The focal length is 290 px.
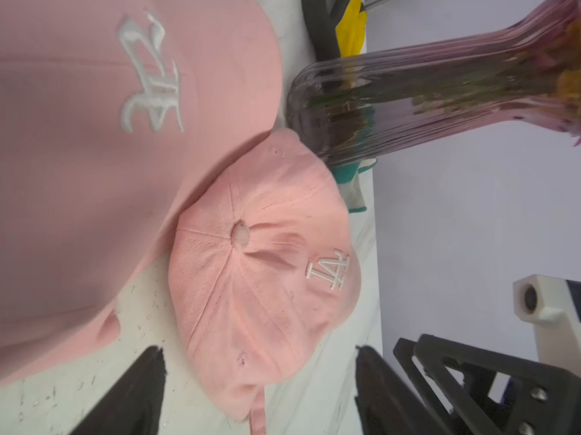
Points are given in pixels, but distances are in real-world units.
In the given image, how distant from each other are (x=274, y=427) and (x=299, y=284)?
0.148m

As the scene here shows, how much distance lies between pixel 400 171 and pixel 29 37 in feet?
1.749

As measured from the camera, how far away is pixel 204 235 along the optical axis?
0.168m

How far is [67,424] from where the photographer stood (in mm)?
139

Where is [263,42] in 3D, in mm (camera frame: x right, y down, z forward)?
(-18, -106, 182)

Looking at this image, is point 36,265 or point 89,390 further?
point 89,390

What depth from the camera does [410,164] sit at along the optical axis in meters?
0.522

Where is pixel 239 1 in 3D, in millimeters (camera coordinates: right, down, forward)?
(-31, -123, 168)

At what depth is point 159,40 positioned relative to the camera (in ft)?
0.347

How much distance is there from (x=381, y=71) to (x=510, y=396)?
0.778ft

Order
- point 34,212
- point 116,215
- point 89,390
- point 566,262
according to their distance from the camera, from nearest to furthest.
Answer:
point 34,212
point 116,215
point 89,390
point 566,262

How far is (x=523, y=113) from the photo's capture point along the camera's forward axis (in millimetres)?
218

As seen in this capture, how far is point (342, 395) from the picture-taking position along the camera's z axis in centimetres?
40.6

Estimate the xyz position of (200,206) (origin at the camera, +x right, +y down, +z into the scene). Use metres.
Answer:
(-0.054, -0.006, 0.170)

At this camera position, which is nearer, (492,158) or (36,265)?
(36,265)

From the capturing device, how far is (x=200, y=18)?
0.474ft

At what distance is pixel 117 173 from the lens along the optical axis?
3.83 inches

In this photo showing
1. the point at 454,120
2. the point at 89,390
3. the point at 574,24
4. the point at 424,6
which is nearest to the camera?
the point at 89,390

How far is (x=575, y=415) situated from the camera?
185 mm

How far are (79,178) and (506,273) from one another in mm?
561

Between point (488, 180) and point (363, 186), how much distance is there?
18.6 cm

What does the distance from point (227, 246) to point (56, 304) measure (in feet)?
0.304

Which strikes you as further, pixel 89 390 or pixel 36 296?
pixel 89 390
